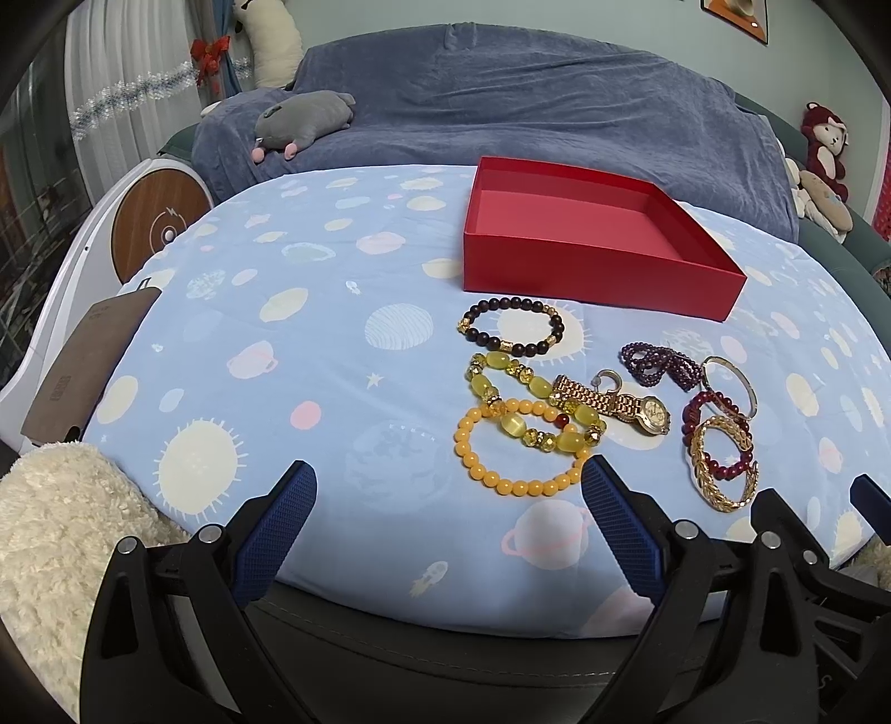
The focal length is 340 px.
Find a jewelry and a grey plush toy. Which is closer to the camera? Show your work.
Jewelry: at (508, 302), depth ~ 23.9 cm
Grey plush toy: at (289, 126), depth ~ 84.8 cm
Compare the depths: 23.9 < 84.8
Answer: jewelry
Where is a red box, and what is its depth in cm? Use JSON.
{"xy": [546, 230], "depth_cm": 32.7}
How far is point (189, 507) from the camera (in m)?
0.135
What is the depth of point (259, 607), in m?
0.107
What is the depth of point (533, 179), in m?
0.385
